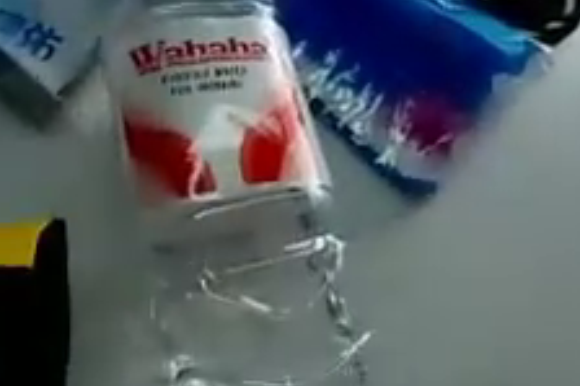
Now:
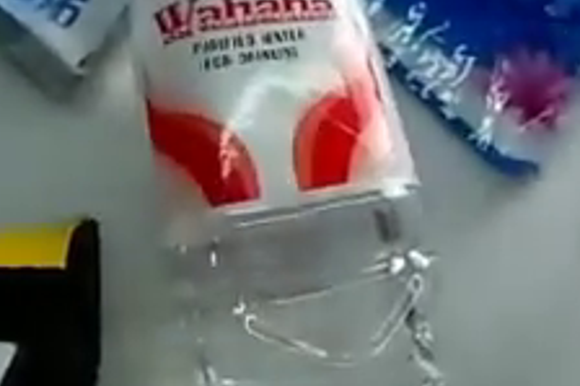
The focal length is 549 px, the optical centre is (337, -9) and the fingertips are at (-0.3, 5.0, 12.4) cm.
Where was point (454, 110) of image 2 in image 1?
[363, 138]
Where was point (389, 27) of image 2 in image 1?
[309, 69]
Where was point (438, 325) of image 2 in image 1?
[352, 306]
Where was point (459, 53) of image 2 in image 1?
[367, 91]
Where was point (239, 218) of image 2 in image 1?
[199, 207]
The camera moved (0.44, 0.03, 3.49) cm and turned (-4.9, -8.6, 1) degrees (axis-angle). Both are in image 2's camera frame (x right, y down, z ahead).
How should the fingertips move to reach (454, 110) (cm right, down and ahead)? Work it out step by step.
In image 1: (363, 138)
Lens distortion: small
Corrected for the turn = (363, 138) rotated by (4.9, 8.6, -1) degrees = (448, 90)
Shift in y = 90 - 110 = -20 px
Pixels from centre = 90 - (-9) = 99 px
Depth = (focal length · move down - pixels from centre · move ahead) / shift = (549 · 0.03 - 99 · 3.49) / (-20) = (16.47 - 345.51) / (-20) = -329.04 / (-20) = 16.5 cm
Right of the camera = (x - centre x) · depth / focal length = (454 - 337) · 16.5 / 549 = 3.5 cm
Down from the camera = (y - centre y) · depth / focal length = (110 - (-9)) · 16.5 / 549 = 3.6 cm
From the fingertips = (right, down, depth) - fingertips = (3.5, 3.6, 16.5) - (-0.3, 5.0, 12.4) = (3.8, -1.4, 4.1) cm
Would closing now pinch that exact spot? no
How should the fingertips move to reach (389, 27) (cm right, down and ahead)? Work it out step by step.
In image 1: (309, 69)
Lens distortion: small
Corrected for the turn = (309, 69) rotated by (4.9, 8.6, -1) degrees = (392, 21)
Shift in y = 21 - 27 = -6 px, too small to triangulate
Depth by eye ≈ 17.5 cm
Right of the camera = (x - centre x) · depth / focal length = (389 - 337) · 17.5 / 549 = 1.7 cm
Down from the camera = (y - centre y) · depth / focal length = (27 - (-9)) · 17.5 / 549 = 1.1 cm
From the fingertips = (right, down, depth) - fingertips = (1.7, 1.1, 17.5) - (-0.3, 5.0, 12.4) = (2.0, -3.9, 5.1) cm
Would closing now pinch that exact spot? no
